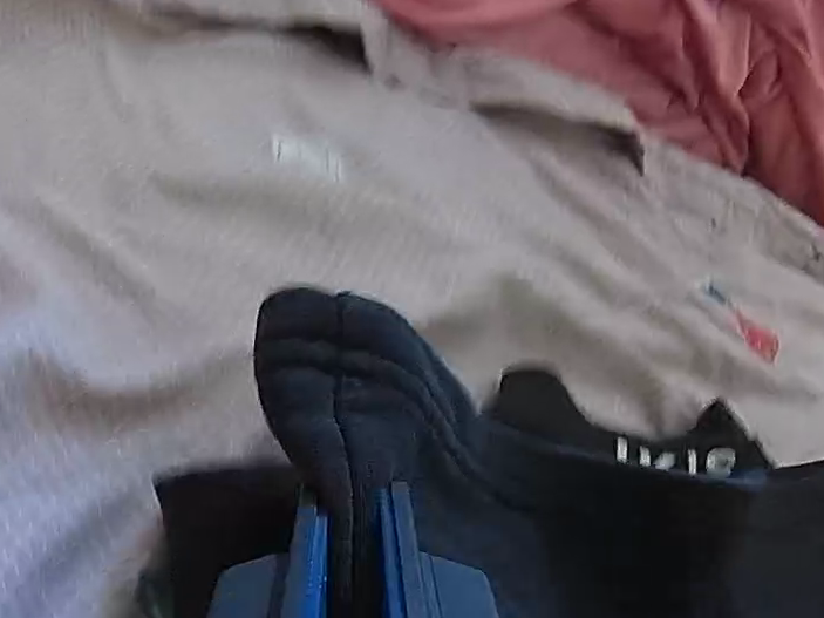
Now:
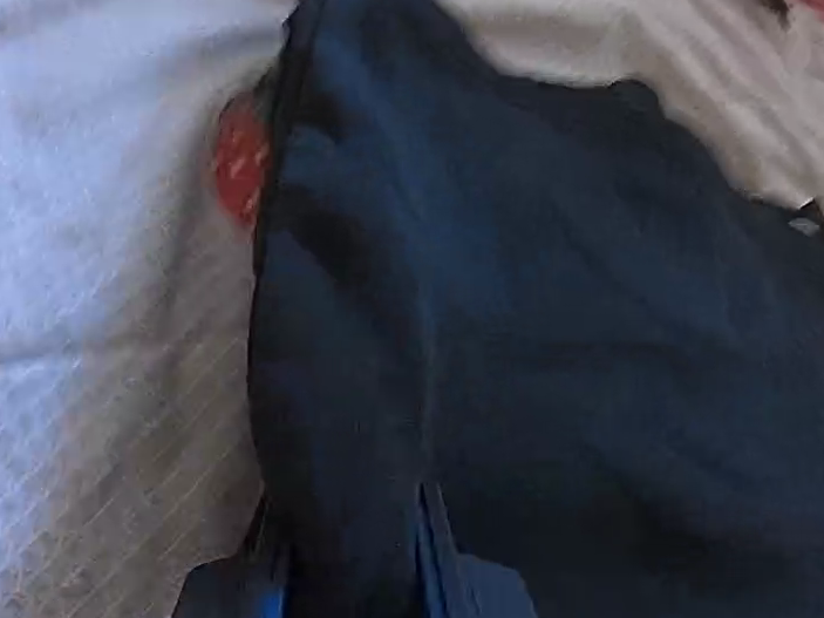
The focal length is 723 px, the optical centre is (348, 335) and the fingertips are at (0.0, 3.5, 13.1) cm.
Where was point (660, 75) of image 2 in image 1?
[554, 344]
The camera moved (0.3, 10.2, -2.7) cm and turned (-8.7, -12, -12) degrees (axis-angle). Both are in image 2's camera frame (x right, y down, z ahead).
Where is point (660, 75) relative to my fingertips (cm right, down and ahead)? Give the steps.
In image 1: (554, 344)
Lens distortion: too large to triangulate
Estimated depth ≈ 29.6 cm
Right of the camera ≈ 14.4 cm
Down from the camera ≈ -11.9 cm
Offset = (right, down, depth) - fingertips = (14.4, -11.9, 29.6) - (0.0, 3.5, 13.1) = (14.4, -15.4, 16.5) cm
If I closed now, would that point be between the fingertips? no
